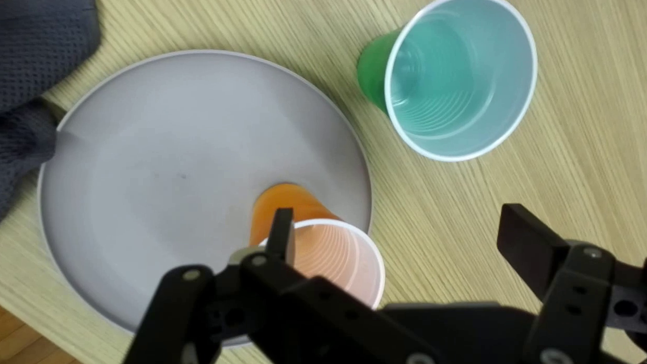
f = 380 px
Which has the larger depth value, the green cup at <460, 78> or point <219, 315>?
=> green cup at <460, 78>
Point <162, 45> is further than point <557, 342> by how much (centimeters)? No need to be exact.
=> 21
So how far away from us is point <641, 300> in this picture (centimeters)? No need to be exact.
=> 11
Guess how far point <45, 271> is from the lens. Give it in centimeters. No need to be exact.
=> 32
Guess how far point <491, 321> is from the lens. Give it in centimeters. No need to be exact.
=> 9
In three-dimensional space, how far apart are the green cup at <460, 78> and point <219, 315> (centimeters)? No need to be exact.
=> 23
From this vantage point, how far off is point <184, 180> (centimeters)? No need to be exact.
=> 32
In the actual world, point <557, 342> is how far from point <641, 300> (centimeters)? No need to be exact.
=> 6
